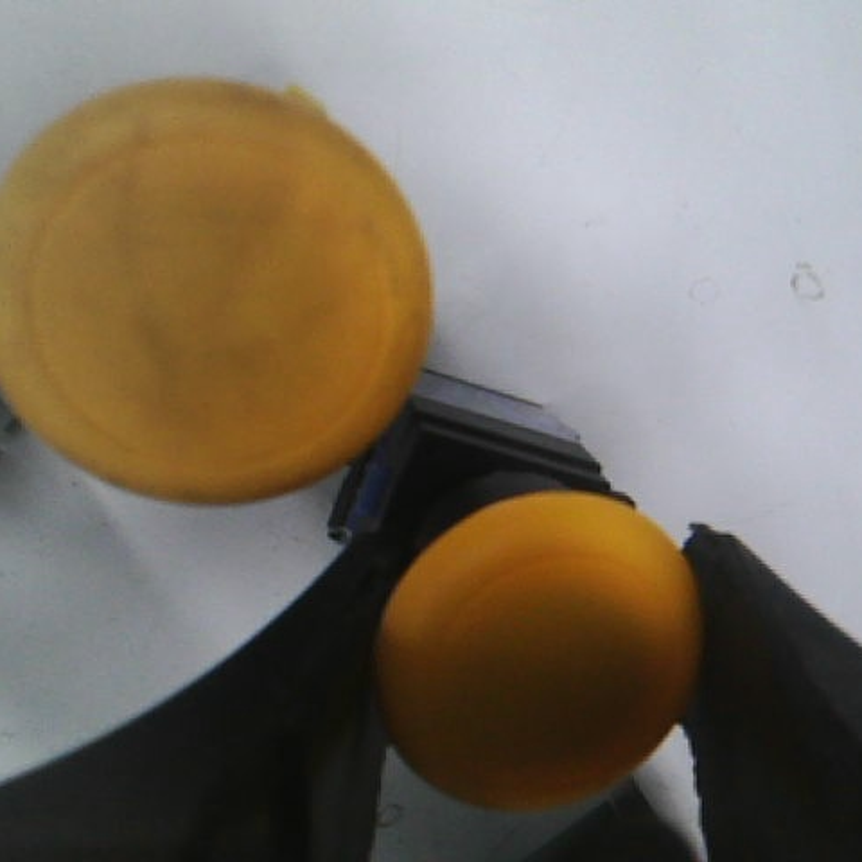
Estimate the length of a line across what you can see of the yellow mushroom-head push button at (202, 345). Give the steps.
Actual size: about 3.7 cm
Edges: (202, 79), (202, 500)
Size in pixels = 500 - 79 = 421 px
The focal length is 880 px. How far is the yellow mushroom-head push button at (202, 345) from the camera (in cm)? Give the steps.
Depth = focal length * actual size / size in pixels = 880 * 3.7 / 421 = 7.7 cm
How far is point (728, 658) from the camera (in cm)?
10.3
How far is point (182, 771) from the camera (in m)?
0.07
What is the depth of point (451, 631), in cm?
9.8
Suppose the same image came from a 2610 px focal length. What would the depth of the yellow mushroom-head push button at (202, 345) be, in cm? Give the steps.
Depth = focal length * actual size / size in pixels = 2610 * 3.7 / 421 = 22.9 cm
